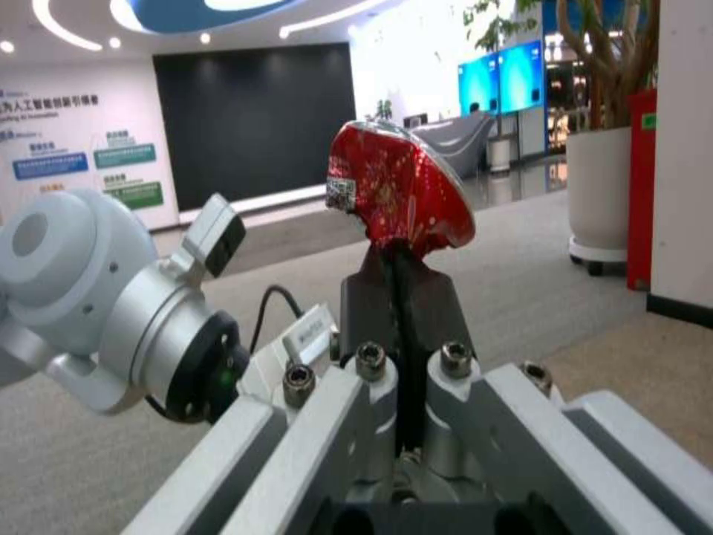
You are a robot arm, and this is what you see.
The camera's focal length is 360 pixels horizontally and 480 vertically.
Prompt: What's the range from the camera to pixel 36,502 in metres? Tell me briefly.
Response: 0.9 m from the camera.

Prompt: What's the z-distance of pixel 201,70 from the camera in metres? Tell me briefly.
Response: 5.4 m or so.

Prompt: How much distance lies between pixel 281,88 and pixel 36,502, point to point in metres? Answer in a sentence.
Response: That's roughly 5.5 m.

Prompt: How much distance separates the camera from pixel 282,72 in metres? Answer in a sentence.
Response: It's 5.8 m away.

Prompt: Given pixel 532,328 and pixel 281,88, return the one closer to the camera. Answer in a sentence.
Response: Pixel 532,328 is closer to the camera.

Prompt: Distance from pixel 532,328 to pixel 282,72 in metres? Answer in a sentence.
Response: I'd say 5.5 m.

